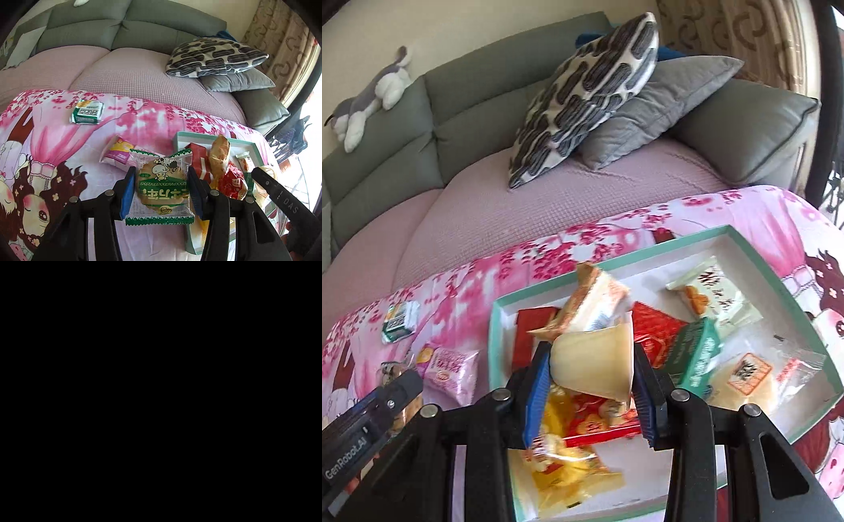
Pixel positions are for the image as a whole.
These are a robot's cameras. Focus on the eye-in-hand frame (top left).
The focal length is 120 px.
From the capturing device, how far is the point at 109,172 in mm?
186

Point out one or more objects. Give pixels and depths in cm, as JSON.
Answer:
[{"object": "pink cloth", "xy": [60, 140], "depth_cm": 18.2}, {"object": "green-edged cookie packet", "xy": [162, 187], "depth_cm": 10.6}, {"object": "teal-rimmed box", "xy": [249, 143], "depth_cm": 32.0}, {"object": "pink packet", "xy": [116, 155], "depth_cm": 17.7}]

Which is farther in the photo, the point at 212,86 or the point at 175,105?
the point at 212,86

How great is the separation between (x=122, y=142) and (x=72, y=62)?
0.55 metres

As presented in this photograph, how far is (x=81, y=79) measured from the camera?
0.33 meters

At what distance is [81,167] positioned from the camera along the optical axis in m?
0.17

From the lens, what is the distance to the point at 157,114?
0.29m

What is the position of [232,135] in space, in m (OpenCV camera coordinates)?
(0.224, -0.007, 0.337)

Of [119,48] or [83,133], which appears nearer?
[83,133]

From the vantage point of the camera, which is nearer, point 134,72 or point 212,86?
point 134,72

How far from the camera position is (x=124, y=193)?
79mm

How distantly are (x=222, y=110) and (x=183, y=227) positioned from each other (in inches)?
16.16

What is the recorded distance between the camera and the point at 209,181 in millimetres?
210

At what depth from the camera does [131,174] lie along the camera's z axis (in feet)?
0.34

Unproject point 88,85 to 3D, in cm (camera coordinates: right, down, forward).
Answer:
(-22.4, -16.4, 31.3)

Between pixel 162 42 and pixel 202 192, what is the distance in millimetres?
861

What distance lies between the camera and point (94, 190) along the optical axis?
16.1 centimetres

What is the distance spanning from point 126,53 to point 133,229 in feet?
2.31
